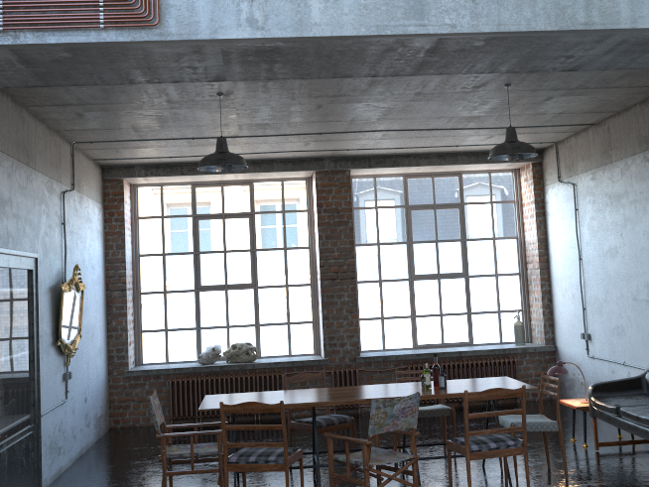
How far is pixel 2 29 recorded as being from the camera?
5058 millimetres

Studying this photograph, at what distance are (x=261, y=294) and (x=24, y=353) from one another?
7.81 meters

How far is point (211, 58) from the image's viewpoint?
5602 millimetres

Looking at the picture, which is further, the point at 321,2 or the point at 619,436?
the point at 619,436

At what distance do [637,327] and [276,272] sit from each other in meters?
5.84

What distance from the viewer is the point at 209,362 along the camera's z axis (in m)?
13.5

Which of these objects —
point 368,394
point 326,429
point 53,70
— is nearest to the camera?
point 53,70

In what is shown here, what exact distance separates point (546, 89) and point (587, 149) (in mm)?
2864

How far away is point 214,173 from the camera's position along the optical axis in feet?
43.9

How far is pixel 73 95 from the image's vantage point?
28.0 feet

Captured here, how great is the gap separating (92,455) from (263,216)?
15.9ft

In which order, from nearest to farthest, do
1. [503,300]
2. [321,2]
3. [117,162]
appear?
[321,2] → [117,162] → [503,300]

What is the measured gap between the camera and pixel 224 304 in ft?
46.5

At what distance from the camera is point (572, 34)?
17.9 feet

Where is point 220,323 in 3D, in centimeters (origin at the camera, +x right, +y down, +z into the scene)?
(-165, 128, 1414)

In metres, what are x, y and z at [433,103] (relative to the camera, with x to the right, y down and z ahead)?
(1.22, -1.57, 9.76)

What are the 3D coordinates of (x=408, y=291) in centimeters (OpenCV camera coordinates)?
(137, 77, 1439)

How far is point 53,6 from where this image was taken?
16.7ft

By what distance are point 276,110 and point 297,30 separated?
4.53 m

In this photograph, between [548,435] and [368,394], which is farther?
[548,435]

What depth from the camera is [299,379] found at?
31.8ft

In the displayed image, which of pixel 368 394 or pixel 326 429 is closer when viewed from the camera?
pixel 368 394

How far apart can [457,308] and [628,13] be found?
9.41 m
